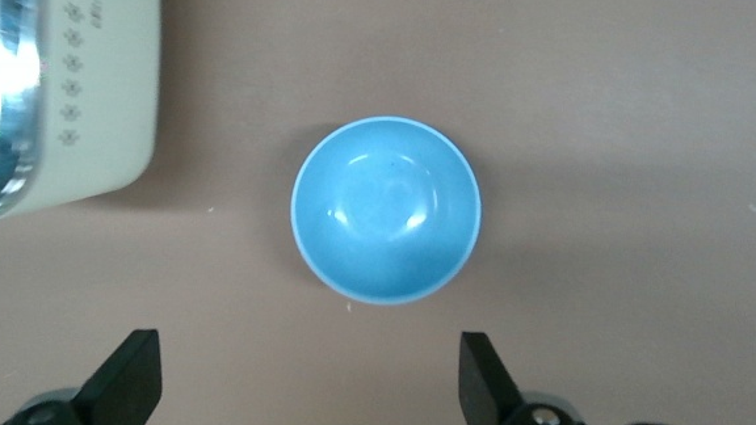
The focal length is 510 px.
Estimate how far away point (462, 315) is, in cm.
42.3
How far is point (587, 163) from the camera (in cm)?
41.2
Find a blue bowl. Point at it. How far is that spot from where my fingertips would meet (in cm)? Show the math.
Where the fingertips would meet: pixel (309, 361), depth ≈ 16.4 cm
Blue bowl: pixel (385, 202), depth ≈ 39.8 cm
Ahead = object depth − fingertip depth = 39.8 − 16.4 = 23.4 cm
Right of the fingertips ≈ 4.4 cm
Down from the fingertips ≈ -3.6 cm
Straight-line distance = √(ahead² + right² + down²) = √(23.4² + 4.4² + (-3.6)²) = 24.1 cm
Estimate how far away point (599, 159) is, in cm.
41.1
